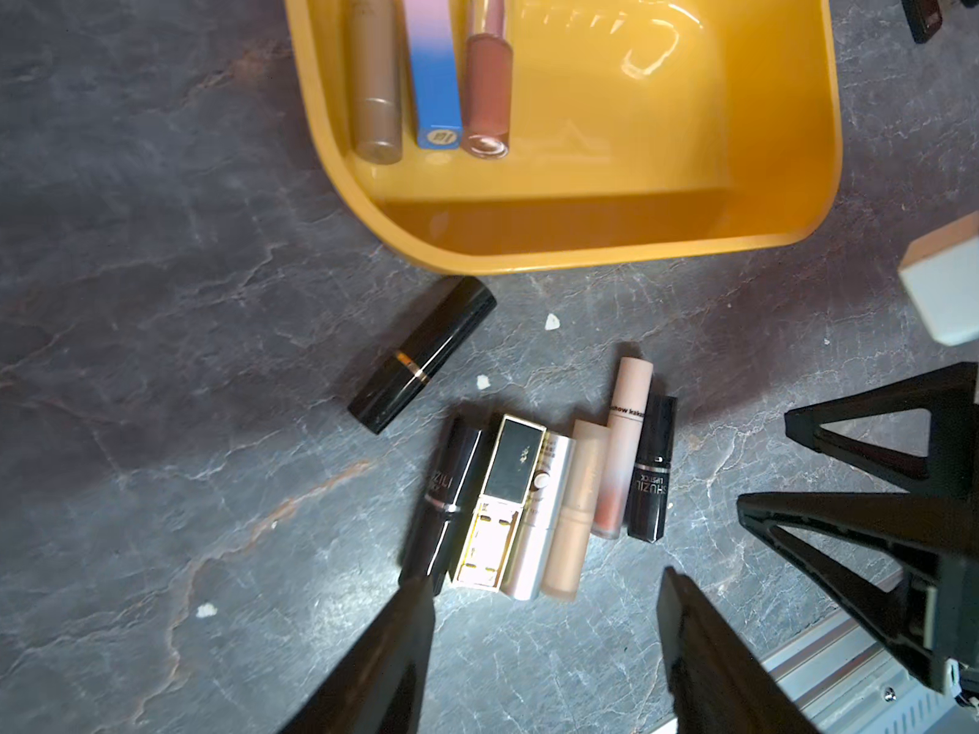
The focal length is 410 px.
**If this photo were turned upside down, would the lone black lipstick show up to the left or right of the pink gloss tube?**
Right

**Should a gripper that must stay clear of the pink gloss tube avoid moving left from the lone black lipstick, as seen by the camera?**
No

